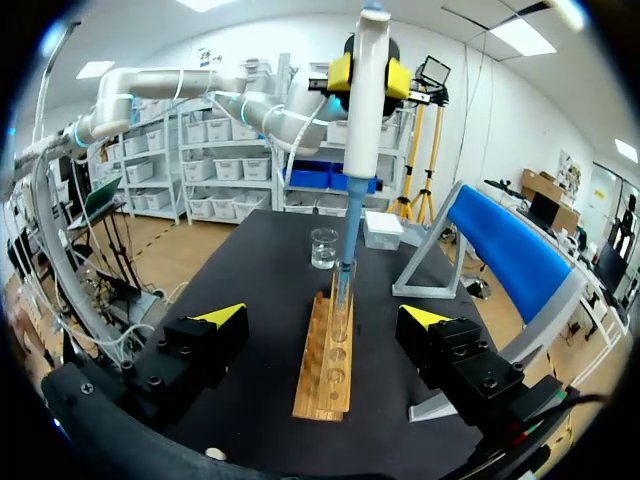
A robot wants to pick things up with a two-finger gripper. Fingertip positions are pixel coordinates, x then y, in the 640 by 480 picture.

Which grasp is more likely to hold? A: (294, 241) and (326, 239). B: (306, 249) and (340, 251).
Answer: B

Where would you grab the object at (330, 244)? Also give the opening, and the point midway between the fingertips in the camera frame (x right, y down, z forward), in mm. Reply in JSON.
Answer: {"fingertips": [[308, 252], [340, 248]], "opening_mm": 79, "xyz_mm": [1, 40, 501]}

